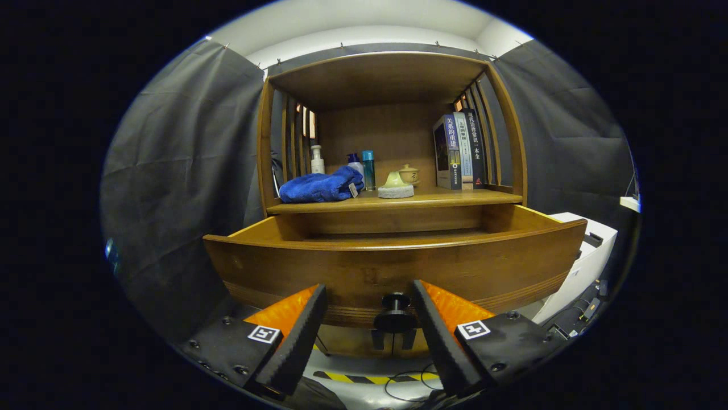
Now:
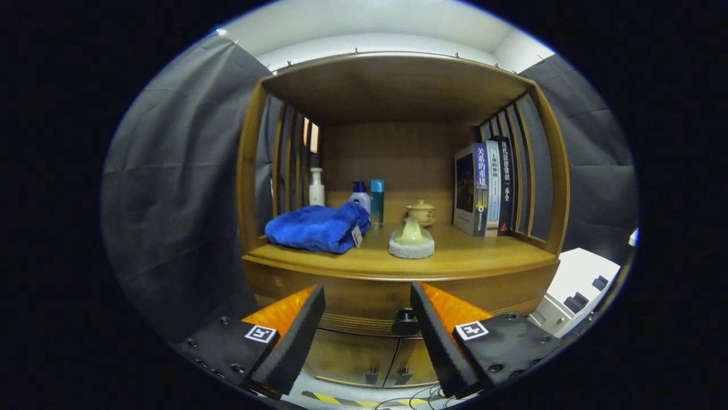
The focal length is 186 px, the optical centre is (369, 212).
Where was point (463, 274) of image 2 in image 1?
[435, 203]
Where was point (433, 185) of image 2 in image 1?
[416, 154]
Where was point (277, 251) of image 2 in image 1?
[290, 206]
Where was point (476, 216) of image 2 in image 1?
[451, 172]
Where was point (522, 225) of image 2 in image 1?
[494, 177]
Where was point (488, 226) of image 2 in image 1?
[463, 180]
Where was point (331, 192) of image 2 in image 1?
[330, 166]
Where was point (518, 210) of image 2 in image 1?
[489, 166]
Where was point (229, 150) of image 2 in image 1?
[233, 141]
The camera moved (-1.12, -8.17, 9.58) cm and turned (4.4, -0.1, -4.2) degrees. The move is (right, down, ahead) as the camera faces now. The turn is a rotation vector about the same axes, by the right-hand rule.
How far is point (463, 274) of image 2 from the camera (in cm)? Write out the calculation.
Same point in image 1: (435, 203)
Lens distortion: too large to triangulate
Depth by eye ~ 21.9 cm
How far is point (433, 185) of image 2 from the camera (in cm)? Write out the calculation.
Same point in image 1: (416, 154)
Lens distortion: too large to triangulate
Depth by eye ~ 55.8 cm
